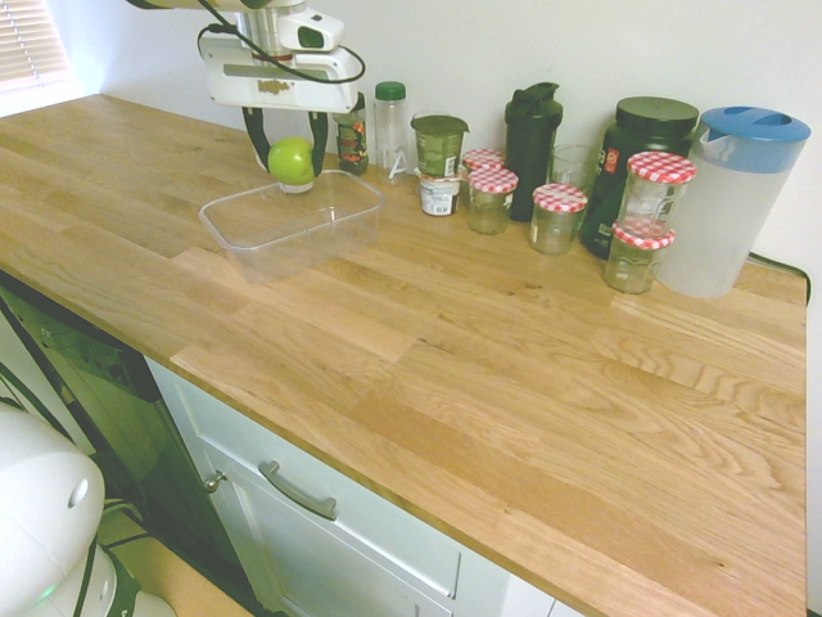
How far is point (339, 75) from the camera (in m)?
0.633
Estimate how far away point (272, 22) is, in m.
0.589
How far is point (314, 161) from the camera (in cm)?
72.8
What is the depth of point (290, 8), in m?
0.590
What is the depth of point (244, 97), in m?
0.675
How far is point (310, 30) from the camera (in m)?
0.596
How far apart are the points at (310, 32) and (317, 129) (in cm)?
12.6
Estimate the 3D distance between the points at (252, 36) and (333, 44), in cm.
9.7
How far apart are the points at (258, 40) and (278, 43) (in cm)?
2.3
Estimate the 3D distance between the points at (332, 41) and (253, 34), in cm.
9.3
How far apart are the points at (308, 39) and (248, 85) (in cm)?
11.4
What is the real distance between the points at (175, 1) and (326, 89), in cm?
19.1
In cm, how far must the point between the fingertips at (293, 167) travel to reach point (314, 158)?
4.5
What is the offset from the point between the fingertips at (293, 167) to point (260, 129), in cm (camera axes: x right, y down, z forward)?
-3.7, -4.2, -4.3
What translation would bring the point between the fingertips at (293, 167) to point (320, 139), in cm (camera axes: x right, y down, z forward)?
4.9, -2.6, -4.7
